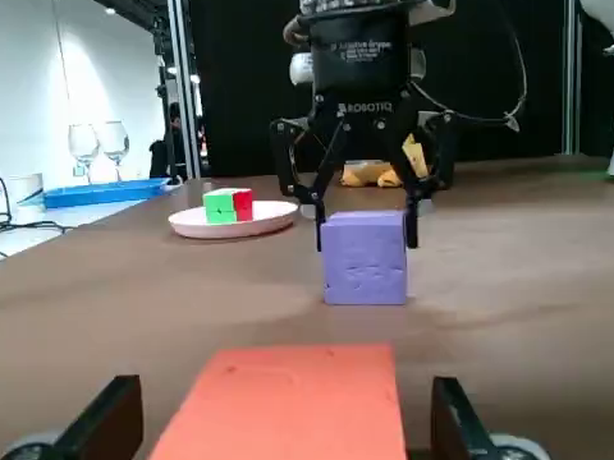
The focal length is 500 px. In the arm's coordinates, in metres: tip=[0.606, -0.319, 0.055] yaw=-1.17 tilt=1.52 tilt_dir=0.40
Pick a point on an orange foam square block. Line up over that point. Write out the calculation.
Orange foam square block: at (283, 433)
Spot straight below the gripper: (289, 383)
Error right in the picture ≈ 0.001 m
Error up in the picture ≈ -0.035 m
Picture right, in the arm's axes = (cos(yaw), sin(yaw)) = (cos(-1.17), sin(-1.17)) = (0.390, -0.921)
Picture up, in the arm's axes = (-sin(yaw), cos(yaw)) = (0.921, 0.390)
Move = error right × picture right + error up × picture up = 0.001 × (0.390, -0.921) + (-0.035) × (0.921, 0.390) = (-0.032, -0.015) m
Target = tip + move = (0.606, -0.319) + (-0.032, -0.015) = (0.574, -0.334) m
Distance to move = √((-0.032)² + (-0.015)²) = 0.035 m
Already lined up (within 0.02 m)? 0.035 ≥ 0.02, so no
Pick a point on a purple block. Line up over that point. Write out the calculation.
Purple block: at (362, 242)
Spot straight below the gripper: (289, 383)
Error right in the picture ≈ 0.039 m
Error up in the picture ≈ 0.207 m
Picture right, in the arm's axes = (cos(yaw), sin(yaw)) = (cos(-1.17), sin(-1.17)) = (0.390, -0.921)
Picture up, in the arm's axes = (-sin(yaw), cos(yaw)) = (0.921, 0.390)
Move = error right × picture right + error up × picture up = 0.039 × (0.390, -0.921) + 0.207 × (0.921, 0.390) = (0.206, 0.045) m
Target = tip + move = (0.606, -0.319) + (0.206, 0.045) = (0.812, -0.274) m
Distance to move = √(0.206² + 0.045²) = 0.211 m
Already lined up (within 0.02 m)? 0.211 ≥ 0.02, so no
